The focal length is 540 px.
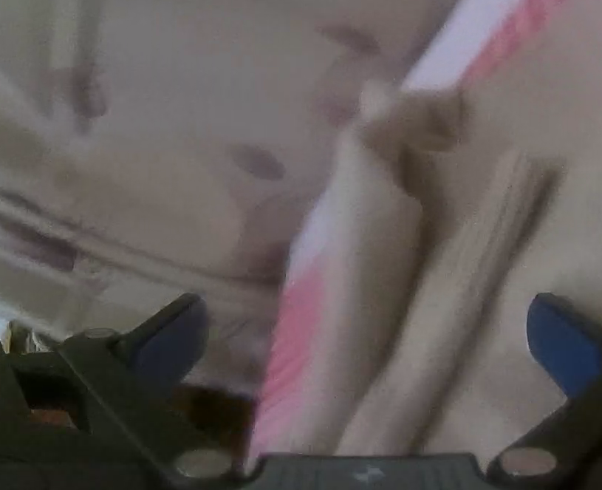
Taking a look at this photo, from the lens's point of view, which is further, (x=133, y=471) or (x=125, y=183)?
(x=125, y=183)

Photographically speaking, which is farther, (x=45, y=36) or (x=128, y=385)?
(x=45, y=36)

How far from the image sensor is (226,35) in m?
0.436

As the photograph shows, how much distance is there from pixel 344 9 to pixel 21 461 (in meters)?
0.407

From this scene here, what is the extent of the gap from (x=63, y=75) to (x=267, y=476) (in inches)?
20.89

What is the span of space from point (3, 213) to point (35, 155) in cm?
10.4

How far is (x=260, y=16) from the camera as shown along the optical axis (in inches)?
16.32

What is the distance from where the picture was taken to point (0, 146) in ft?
1.895

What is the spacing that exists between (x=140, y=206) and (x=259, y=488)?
619 mm

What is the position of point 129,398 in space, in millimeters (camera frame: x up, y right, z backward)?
(-23, -25, -75)

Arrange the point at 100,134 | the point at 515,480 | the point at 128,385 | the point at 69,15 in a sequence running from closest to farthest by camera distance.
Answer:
the point at 515,480 < the point at 128,385 < the point at 69,15 < the point at 100,134

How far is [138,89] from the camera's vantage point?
0.500 metres

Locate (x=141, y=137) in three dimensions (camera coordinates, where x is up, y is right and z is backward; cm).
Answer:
(11.0, -17.2, -55.4)

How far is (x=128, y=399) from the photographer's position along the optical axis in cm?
7.5

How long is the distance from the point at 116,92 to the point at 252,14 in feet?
0.582

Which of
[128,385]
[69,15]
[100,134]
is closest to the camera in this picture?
[128,385]

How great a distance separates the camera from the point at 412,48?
42.2 cm

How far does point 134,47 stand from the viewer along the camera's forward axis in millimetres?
455

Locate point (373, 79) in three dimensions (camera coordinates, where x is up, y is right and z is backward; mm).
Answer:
(144, 62, -456)

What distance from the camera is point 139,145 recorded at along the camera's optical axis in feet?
1.866

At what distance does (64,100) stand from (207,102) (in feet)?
0.535

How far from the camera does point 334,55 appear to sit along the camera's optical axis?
44.1cm
